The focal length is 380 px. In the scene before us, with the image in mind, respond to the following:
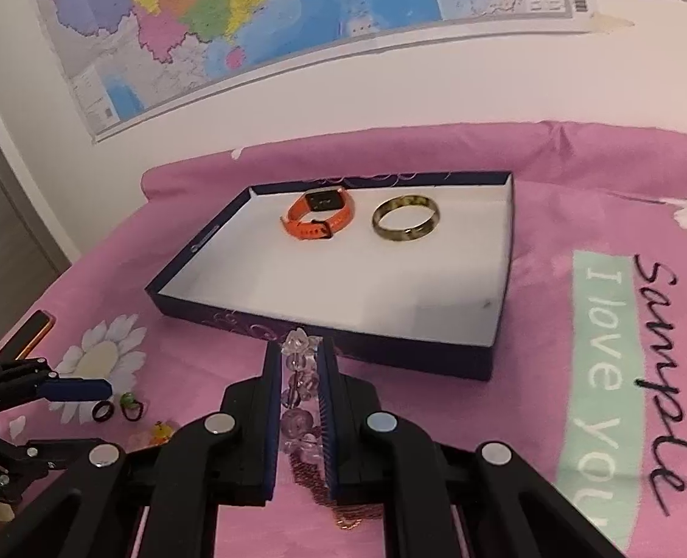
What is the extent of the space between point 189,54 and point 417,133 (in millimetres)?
351

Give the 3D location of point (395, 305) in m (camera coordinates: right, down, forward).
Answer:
(0.037, 0.019, 0.262)

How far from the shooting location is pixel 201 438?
0.237 ft

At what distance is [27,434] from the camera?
0.239m

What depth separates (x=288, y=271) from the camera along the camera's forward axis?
32.7cm

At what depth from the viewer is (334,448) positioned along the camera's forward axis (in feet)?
0.253

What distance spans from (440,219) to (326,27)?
0.253 m

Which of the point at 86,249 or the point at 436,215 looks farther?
the point at 86,249

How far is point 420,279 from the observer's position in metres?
0.273

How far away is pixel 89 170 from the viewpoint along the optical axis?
2.616 feet

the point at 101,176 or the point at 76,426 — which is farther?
the point at 101,176

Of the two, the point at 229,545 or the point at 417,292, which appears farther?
the point at 417,292

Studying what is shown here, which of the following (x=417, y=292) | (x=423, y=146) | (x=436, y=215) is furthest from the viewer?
(x=423, y=146)

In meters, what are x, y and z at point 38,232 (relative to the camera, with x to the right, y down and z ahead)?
(-1.208, -0.175, 1.111)

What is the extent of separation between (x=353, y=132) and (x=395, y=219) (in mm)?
157

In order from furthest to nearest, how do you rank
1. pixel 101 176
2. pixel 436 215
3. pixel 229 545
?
pixel 101 176 > pixel 436 215 > pixel 229 545

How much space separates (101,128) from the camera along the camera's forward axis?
64.7 cm

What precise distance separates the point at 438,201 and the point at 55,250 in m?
1.524

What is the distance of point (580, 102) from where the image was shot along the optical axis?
11.51 inches

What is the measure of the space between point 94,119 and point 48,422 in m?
0.693

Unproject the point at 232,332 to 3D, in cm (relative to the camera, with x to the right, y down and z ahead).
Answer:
(-8.8, 4.4, 28.7)

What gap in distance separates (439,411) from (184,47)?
0.553 m

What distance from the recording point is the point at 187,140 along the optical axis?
1.863 feet
